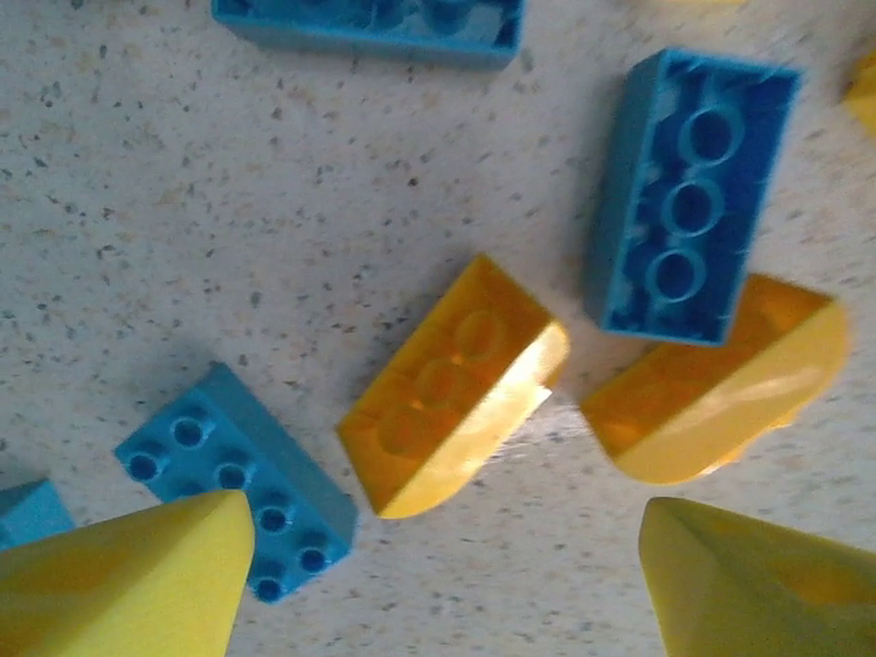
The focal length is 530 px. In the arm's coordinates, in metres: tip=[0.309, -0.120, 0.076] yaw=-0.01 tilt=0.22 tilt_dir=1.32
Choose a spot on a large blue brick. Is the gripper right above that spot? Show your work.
Large blue brick: pixel (214, 438)
Where the gripper would land: (438, 441)
Error right in the image: about -0.058 m
Error up in the image: about -0.006 m
Image right, in the arm's axes = (cos(yaw), sin(yaw)) = (cos(-0.01), sin(-0.01)) = (1.000, -0.010)
Image up, in the arm's axes = (-sin(yaw), cos(yaw)) = (0.010, 1.000)
Move = error right * image right + error up * image up = -0.058 * (1.000, -0.010) + (-0.006) * (0.010, 1.000) = (-0.058, -0.005) m
New position = tip + move = (0.309, -0.120) + (-0.058, -0.005) = (0.251, -0.125) m
Length of the move = sqrt((-0.058)^2 + (-0.005)^2) = 0.058 m
Lined up (within 0.02 m)? 0.058 >= 0.02, so no
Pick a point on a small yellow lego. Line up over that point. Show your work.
Small yellow lego: pixel (472, 372)
Where the gripper would land: (438, 441)
Error right in the image: about 0.008 m
Error up in the image: about 0.015 m
Image right, in the arm's axes = (cos(yaw), sin(yaw)) = (cos(-0.01), sin(-0.01)) = (1.000, -0.010)
Image up, in the arm's axes = (-sin(yaw), cos(yaw)) = (0.010, 1.000)
Move = error right * image right + error up * image up = 0.008 * (1.000, -0.010) + 0.015 * (0.010, 1.000) = (0.008, 0.015) m
New position = tip + move = (0.309, -0.120) + (0.008, 0.015) = (0.317, -0.105) m
Length of the move = sqrt(0.008^2 + 0.015^2) = 0.017 m
Lined up to begin with (within 0.02 m)? 0.017 < 0.02, so yes
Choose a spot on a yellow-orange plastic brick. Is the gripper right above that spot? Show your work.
Yellow-orange plastic brick: pixel (679, 416)
Where the gripper would land: (438, 441)
Error right in the image: about 0.057 m
Error up in the image: about 0.005 m
Image right, in the arm's axes = (cos(yaw), sin(yaw)) = (cos(-0.01), sin(-0.01)) = (1.000, -0.010)
Image up, in the arm's axes = (-sin(yaw), cos(yaw)) = (0.010, 1.000)
Move = error right * image right + error up * image up = 0.057 * (1.000, -0.010) + 0.005 * (0.010, 1.000) = (0.057, 0.004) m
New position = tip + move = (0.309, -0.120) + (0.057, 0.004) = (0.366, -0.116) m
Length of the move = sqrt(0.057^2 + 0.004^2) = 0.057 m
Lined up (within 0.02 m)? 0.057 >= 0.02, so no
